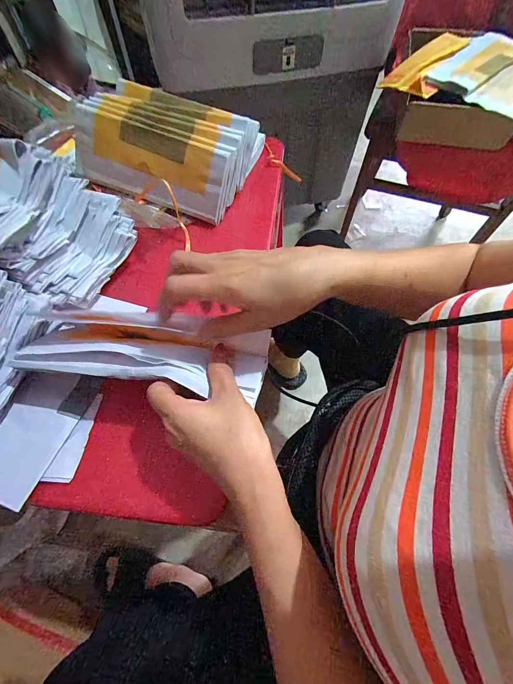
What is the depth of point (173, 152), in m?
0.423
